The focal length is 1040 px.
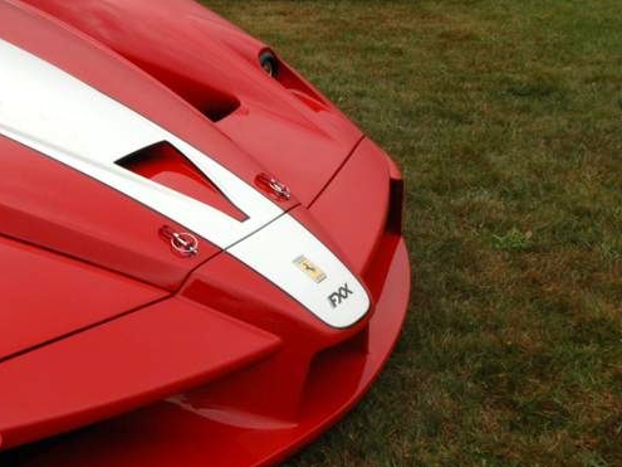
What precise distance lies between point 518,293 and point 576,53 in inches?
110

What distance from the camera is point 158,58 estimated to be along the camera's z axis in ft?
8.57

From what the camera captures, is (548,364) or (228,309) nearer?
(228,309)

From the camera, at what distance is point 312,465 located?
1961 mm

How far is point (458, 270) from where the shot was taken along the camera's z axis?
9.19 feet

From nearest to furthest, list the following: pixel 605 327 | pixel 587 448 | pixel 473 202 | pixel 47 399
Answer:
pixel 47 399 → pixel 587 448 → pixel 605 327 → pixel 473 202

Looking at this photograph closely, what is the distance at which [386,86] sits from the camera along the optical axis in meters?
4.50

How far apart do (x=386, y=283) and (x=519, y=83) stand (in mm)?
2488

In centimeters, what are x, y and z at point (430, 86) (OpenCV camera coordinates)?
(52, -64, 451)

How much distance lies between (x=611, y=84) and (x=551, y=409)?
2743mm

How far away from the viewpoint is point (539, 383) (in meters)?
2.25

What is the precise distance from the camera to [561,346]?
241cm

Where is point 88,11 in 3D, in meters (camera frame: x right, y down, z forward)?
(-0.60, -0.59, 2.76)

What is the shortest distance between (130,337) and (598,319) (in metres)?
1.32

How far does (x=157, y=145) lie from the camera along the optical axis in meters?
2.09

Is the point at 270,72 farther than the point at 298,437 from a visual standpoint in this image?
Yes

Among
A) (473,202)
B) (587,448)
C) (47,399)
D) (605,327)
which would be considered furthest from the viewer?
(473,202)

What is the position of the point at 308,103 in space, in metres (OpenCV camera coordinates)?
(-0.01, -0.33, 2.63)

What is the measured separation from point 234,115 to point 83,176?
641 mm

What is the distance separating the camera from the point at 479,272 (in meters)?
2.79

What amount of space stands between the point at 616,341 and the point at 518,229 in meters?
0.67

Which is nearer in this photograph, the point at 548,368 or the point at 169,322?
the point at 169,322

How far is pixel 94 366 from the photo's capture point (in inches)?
62.2
